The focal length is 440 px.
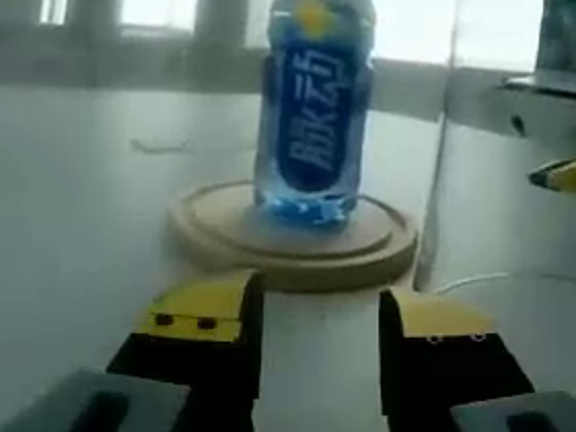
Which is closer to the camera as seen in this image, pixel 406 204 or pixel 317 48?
pixel 317 48

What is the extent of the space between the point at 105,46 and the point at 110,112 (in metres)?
0.379

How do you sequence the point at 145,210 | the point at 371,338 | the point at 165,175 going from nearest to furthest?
1. the point at 371,338
2. the point at 145,210
3. the point at 165,175

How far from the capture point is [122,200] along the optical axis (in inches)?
13.82

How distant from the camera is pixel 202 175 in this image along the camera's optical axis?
45.7 centimetres

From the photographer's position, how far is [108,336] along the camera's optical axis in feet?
0.590

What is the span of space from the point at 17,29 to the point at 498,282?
3.690 ft

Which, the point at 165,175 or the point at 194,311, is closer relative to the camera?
the point at 194,311

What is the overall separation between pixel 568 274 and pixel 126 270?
282 millimetres

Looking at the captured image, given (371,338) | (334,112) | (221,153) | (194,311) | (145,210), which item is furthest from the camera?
(221,153)

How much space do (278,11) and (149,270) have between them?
0.173 m

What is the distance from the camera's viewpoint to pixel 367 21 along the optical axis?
244 millimetres

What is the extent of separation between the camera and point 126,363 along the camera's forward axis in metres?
0.081

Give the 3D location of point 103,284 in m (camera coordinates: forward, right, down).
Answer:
(0.221, -0.099, 0.042)

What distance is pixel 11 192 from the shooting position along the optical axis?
1.043 feet

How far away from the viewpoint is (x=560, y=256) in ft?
0.947

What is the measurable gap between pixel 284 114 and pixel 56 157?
320 millimetres

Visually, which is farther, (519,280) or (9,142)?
(9,142)

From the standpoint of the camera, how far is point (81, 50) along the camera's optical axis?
990 millimetres

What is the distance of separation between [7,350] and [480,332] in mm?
174

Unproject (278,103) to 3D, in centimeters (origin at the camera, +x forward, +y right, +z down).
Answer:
(25.8, -0.6, -6.8)

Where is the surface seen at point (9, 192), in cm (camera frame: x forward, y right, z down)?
(31.8, -23.7, -0.3)

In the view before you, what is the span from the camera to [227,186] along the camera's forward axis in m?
0.354
